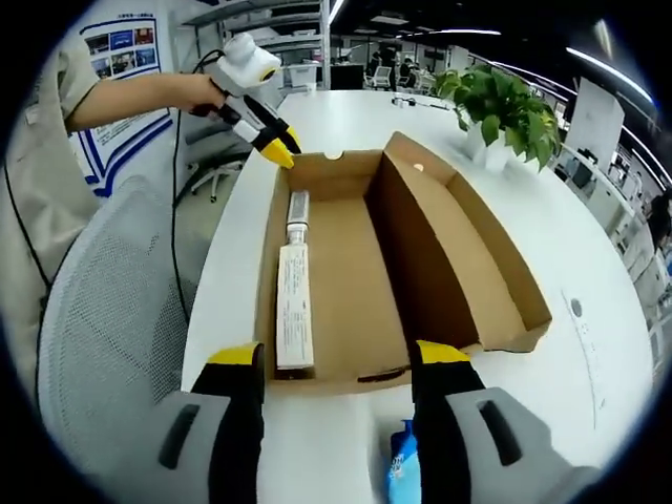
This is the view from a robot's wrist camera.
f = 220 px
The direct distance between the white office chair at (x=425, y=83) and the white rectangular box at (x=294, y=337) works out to 252.2 in.
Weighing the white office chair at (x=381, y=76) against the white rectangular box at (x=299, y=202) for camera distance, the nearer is the white rectangular box.
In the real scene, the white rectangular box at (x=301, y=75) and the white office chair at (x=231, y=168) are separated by 44.8 in, point to point.
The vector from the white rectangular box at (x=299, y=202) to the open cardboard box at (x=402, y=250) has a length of 6.3 in.
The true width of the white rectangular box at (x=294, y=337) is 1.0 in.
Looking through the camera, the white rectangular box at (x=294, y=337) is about 6.0 in away.
